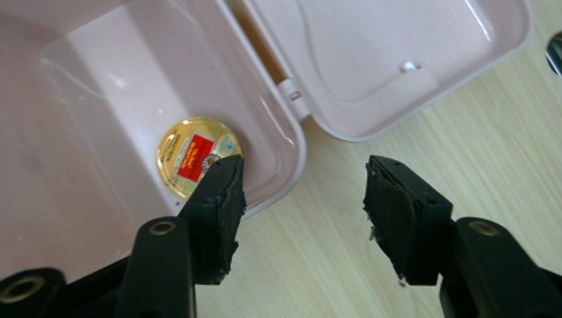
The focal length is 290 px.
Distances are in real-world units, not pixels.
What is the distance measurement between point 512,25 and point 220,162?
0.669 feet

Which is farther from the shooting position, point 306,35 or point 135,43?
point 135,43

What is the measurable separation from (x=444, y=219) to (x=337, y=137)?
78 millimetres

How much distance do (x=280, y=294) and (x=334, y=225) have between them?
7.8 cm

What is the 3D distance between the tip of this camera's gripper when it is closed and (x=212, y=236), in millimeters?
48

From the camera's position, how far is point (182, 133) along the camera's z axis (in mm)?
234

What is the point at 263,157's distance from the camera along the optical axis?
26.0 centimetres

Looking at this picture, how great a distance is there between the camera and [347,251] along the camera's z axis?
0.261 m

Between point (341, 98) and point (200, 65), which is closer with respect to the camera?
point (341, 98)

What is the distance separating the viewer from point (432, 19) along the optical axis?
19.2cm

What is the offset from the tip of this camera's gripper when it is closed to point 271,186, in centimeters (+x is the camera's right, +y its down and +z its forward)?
(-1.7, 1.8, 14.5)

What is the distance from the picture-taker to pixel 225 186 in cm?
8.3

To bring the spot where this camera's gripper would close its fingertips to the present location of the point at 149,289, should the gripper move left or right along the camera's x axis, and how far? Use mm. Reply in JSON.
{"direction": "left", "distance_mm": 32}

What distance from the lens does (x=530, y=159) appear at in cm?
27.4

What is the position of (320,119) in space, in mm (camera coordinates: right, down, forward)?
(19, -19, 142)

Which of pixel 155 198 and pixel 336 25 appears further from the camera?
pixel 155 198

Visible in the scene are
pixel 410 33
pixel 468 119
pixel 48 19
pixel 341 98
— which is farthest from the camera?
pixel 468 119

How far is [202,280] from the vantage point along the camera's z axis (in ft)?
0.254

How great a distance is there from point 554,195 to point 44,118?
46.4 centimetres

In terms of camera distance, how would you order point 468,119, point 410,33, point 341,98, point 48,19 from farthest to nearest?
1. point 468,119
2. point 48,19
3. point 410,33
4. point 341,98

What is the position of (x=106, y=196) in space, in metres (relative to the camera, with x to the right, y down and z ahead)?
(-0.152, 0.034, 0.251)

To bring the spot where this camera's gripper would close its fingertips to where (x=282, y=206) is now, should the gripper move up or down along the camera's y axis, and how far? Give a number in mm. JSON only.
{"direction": "down", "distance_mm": 36}

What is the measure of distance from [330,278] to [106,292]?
228 millimetres

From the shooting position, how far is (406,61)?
0.600 ft

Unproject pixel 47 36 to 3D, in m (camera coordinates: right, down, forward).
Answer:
(-0.200, -0.104, 0.245)

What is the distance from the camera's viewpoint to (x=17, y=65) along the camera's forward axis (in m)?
0.230

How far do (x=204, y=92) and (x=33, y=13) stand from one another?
0.136 m
